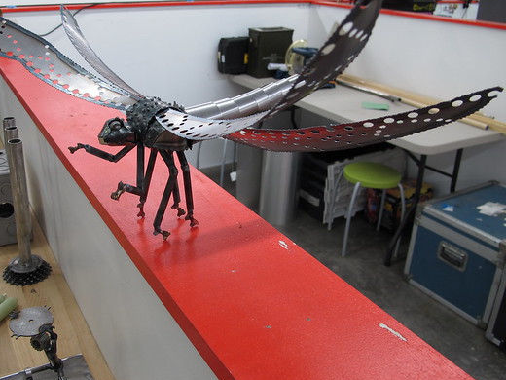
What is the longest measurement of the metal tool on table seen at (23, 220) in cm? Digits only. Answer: 22.6
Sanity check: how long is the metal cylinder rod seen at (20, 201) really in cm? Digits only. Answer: 17.3
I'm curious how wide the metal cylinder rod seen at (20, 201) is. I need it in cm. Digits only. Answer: 2.0
